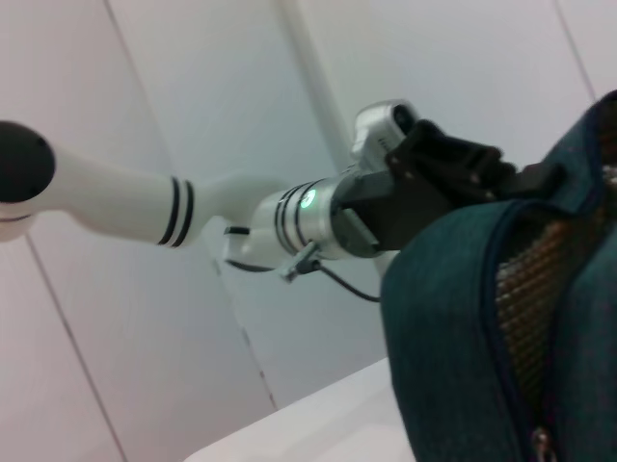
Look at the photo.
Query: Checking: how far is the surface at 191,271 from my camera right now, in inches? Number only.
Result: 59.2
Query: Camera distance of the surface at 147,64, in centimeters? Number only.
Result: 144.3
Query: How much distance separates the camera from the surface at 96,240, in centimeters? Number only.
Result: 145.6
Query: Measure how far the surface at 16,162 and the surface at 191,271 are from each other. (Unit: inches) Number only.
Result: 44.2
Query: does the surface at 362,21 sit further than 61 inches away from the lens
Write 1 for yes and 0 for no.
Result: 0
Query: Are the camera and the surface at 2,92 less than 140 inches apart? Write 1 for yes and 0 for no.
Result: 1
